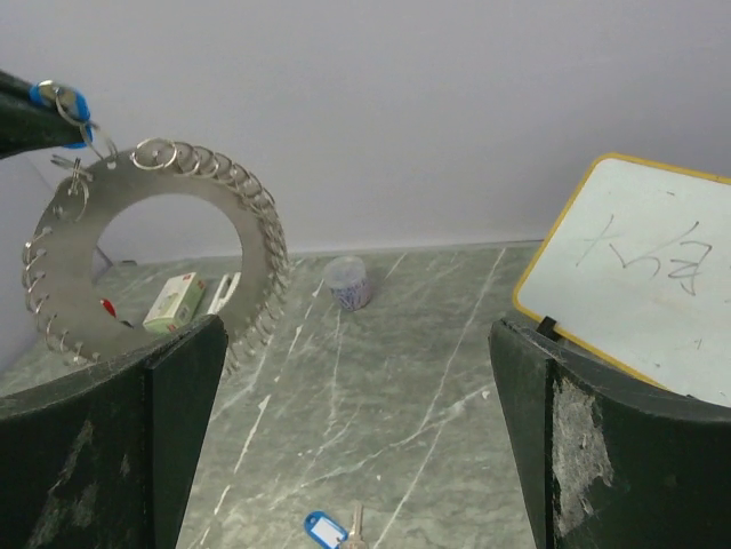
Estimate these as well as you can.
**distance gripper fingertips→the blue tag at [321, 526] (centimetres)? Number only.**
34.7

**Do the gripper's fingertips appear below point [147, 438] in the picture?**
no

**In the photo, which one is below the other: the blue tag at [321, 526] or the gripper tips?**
the blue tag at [321, 526]

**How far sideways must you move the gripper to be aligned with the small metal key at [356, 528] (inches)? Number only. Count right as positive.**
-0.5

